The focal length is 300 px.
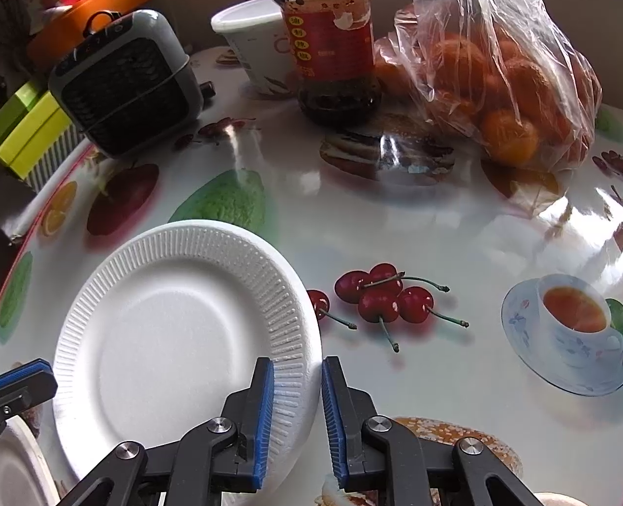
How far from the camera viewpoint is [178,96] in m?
0.224

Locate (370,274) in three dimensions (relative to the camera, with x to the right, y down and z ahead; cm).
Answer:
(3.0, 1.1, 15.2)

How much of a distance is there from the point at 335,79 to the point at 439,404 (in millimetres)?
204

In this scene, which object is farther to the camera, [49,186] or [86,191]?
[49,186]

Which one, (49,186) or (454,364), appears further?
(49,186)

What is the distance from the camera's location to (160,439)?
0.120 metres

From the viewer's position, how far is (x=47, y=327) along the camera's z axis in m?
0.174

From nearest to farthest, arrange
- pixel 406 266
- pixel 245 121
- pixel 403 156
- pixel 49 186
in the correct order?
pixel 406 266, pixel 403 156, pixel 245 121, pixel 49 186

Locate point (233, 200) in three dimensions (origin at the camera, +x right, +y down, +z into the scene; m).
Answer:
(-0.052, -0.036, 0.195)

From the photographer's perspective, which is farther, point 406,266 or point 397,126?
point 397,126

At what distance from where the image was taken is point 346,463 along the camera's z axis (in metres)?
0.063

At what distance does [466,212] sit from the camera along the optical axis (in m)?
0.162

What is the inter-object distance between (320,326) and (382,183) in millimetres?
96

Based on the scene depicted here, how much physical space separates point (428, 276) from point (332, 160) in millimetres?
102

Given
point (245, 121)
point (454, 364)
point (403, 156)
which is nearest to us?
point (454, 364)

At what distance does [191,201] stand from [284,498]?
0.194m

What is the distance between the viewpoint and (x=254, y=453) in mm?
63

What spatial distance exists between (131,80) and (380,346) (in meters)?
0.265

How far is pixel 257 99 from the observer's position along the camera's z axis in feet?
0.868

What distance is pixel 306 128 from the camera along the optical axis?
0.224 meters

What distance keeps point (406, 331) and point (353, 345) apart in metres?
0.026

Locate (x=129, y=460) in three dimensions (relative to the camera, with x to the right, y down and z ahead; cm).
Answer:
(-4.6, 5.1, 5.2)

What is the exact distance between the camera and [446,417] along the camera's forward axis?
0.361 ft
